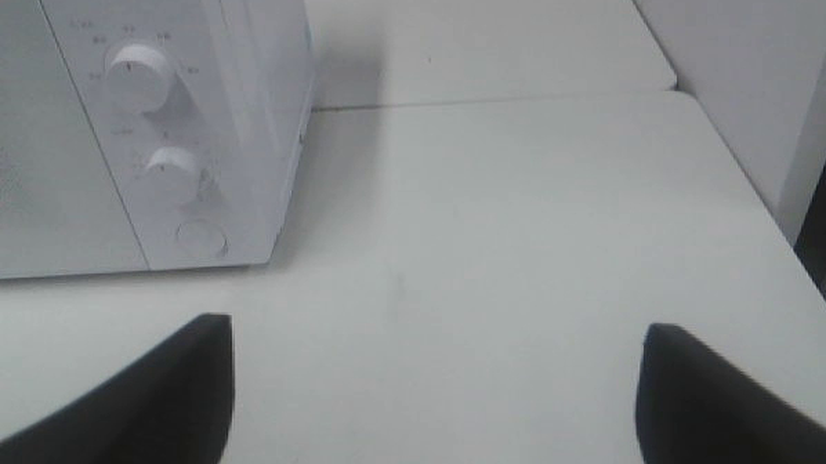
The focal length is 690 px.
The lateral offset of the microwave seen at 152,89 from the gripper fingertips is 17.2 cm left.
